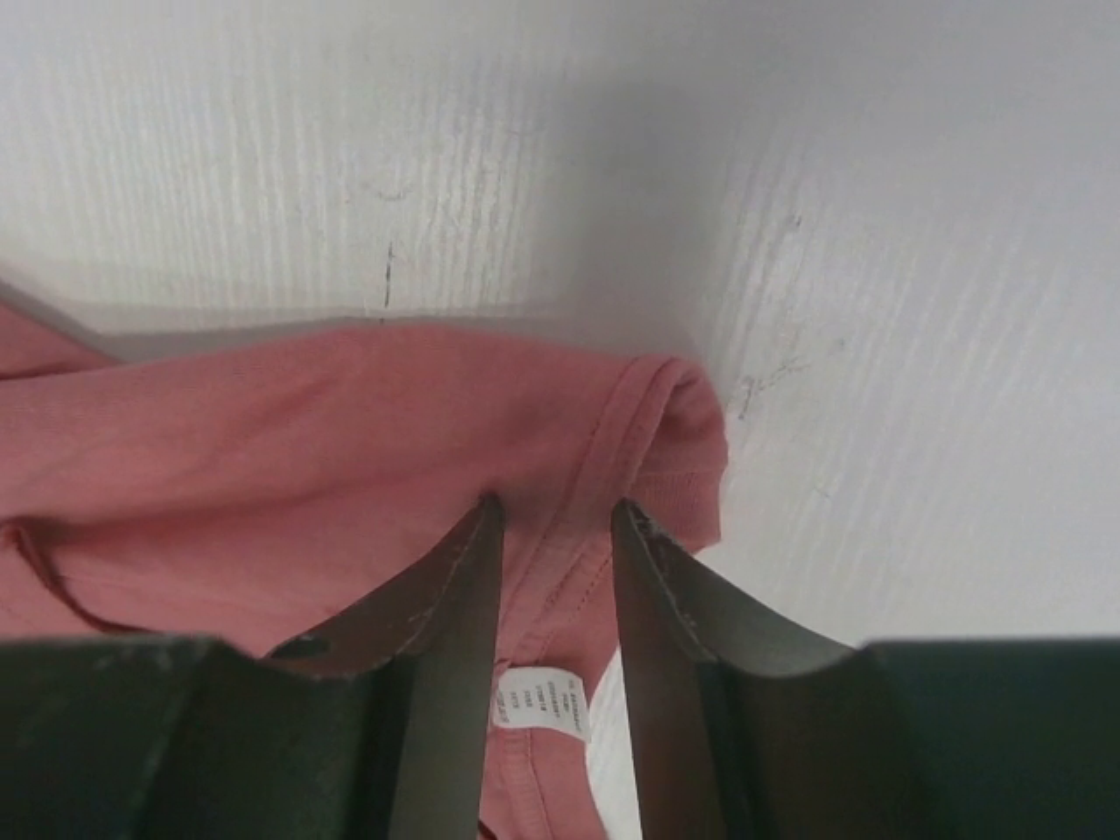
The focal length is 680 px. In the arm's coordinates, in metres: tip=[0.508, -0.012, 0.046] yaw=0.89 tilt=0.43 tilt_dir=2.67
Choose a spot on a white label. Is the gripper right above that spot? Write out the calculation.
White label: pixel (546, 699)
Where the gripper would land: (561, 482)
Offset right in the picture ≈ -0.005 m
Offset up in the picture ≈ -0.078 m
Picture right, in the arm's axes = (cos(yaw), sin(yaw)) = (cos(0.89), sin(0.89)) = (0.629, 0.777)
Picture up, in the arm's axes = (-sin(yaw), cos(yaw)) = (-0.777, 0.629)
Move = offset right × picture right + offset up × picture up = -0.005 × (0.629, 0.777) + (-0.078) × (-0.777, 0.629) = (0.057, -0.053) m
Goal = tip + move = (0.508, -0.012) + (0.057, -0.053) = (0.565, -0.065) m
Distance to move = √(0.057² + (-0.053)²) = 0.078 m
Lined up (within 0.02 m)? 0.078 ≥ 0.02, so no
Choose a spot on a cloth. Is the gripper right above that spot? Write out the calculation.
Cloth: pixel (231, 494)
Where the gripper would land: (561, 482)
Offset right in the picture ≈ -0.083 m
Offset up in the picture ≈ -0.008 m
Picture right, in the arm's axes = (cos(yaw), sin(yaw)) = (cos(0.89), sin(0.89)) = (0.629, 0.777)
Picture up, in the arm's axes = (-sin(yaw), cos(yaw)) = (-0.777, 0.629)
Move = offset right × picture right + offset up × picture up = -0.083 × (0.629, 0.777) + (-0.008) × (-0.777, 0.629) = (-0.046, -0.070) m
Goal = tip + move = (0.508, -0.012) + (-0.046, -0.070) = (0.462, -0.082) m
Distance to move = √((-0.046)² + (-0.070)²) = 0.084 m
Lined up (within 0.02 m)? 0.084 ≥ 0.02, so no
